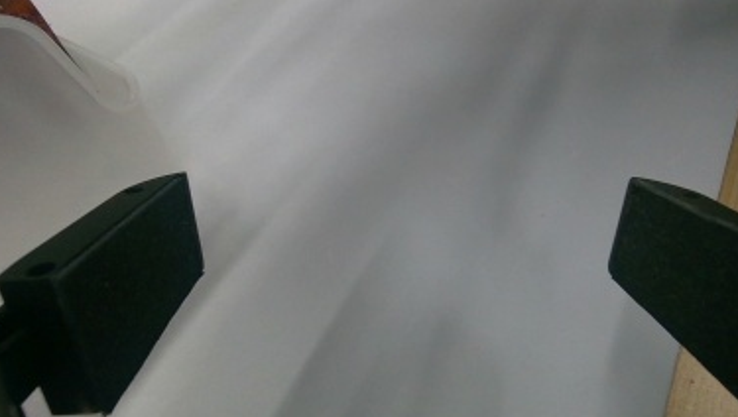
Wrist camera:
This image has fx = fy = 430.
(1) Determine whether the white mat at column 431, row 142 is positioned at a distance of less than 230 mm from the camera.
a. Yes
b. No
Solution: a
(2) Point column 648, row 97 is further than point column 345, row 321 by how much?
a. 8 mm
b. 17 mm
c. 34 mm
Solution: c
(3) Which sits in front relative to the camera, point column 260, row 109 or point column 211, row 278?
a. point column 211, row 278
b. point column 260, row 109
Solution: a
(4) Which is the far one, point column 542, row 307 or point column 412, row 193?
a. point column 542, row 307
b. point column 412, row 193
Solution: b
